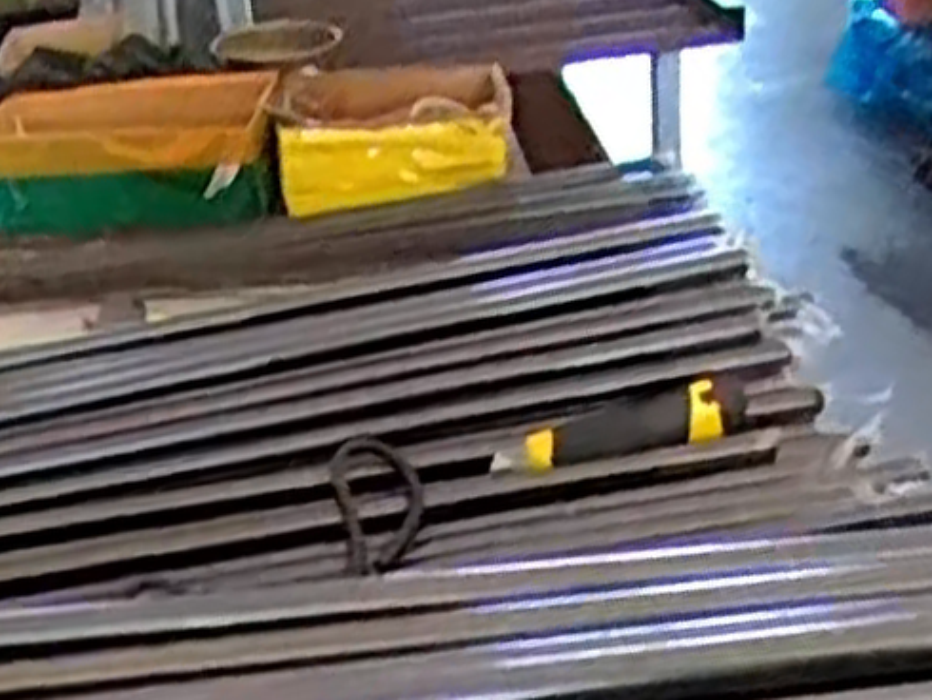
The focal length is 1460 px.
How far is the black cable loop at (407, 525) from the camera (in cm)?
85.0
